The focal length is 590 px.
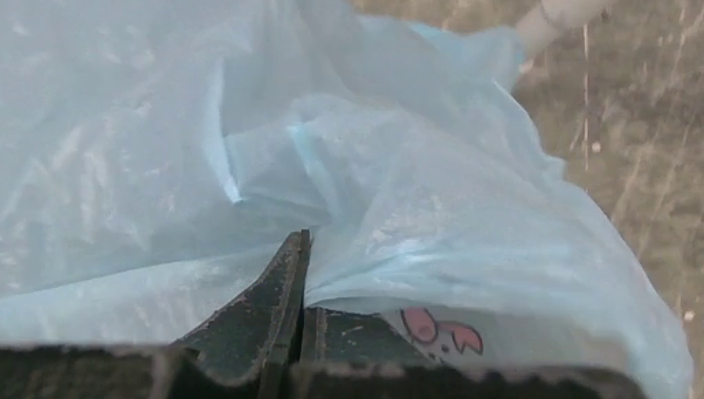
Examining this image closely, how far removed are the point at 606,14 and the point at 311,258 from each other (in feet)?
1.520

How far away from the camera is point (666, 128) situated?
48.0cm

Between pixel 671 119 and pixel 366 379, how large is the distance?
525 millimetres

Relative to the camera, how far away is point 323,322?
0.297ft

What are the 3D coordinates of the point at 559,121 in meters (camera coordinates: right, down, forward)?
(0.162, -0.061, 0.462)

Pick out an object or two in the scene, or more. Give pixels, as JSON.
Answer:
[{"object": "bag", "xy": [281, 161]}]

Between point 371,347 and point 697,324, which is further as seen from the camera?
point 697,324

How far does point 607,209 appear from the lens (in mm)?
454

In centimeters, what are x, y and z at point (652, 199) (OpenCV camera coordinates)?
(23.4, 0.0, 46.3)

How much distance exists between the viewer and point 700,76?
498 millimetres

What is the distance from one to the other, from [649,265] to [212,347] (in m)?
0.444

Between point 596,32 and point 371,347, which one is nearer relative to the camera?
point 371,347

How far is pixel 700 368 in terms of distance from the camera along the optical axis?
44.0 centimetres

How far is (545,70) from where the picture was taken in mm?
471

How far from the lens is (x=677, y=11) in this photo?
509 millimetres

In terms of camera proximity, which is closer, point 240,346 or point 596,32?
point 240,346

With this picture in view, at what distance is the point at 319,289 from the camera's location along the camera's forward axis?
106mm

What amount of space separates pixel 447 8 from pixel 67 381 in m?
0.471
